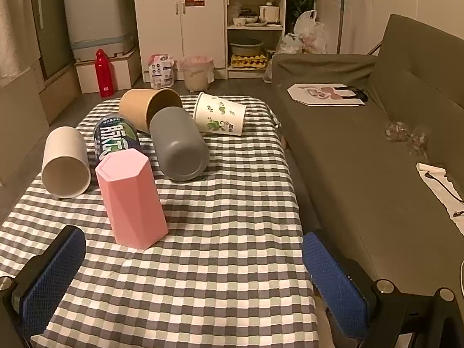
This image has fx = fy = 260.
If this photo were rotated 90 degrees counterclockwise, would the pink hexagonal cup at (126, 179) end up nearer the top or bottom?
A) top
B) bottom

B

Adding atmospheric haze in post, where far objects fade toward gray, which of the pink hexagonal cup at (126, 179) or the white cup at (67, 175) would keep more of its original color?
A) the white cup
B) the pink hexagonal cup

B

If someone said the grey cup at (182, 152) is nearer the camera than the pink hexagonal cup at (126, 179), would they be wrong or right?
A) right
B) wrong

B

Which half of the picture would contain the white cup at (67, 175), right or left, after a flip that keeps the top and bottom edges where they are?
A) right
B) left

A

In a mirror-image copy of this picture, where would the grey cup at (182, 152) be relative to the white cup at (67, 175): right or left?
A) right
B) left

B

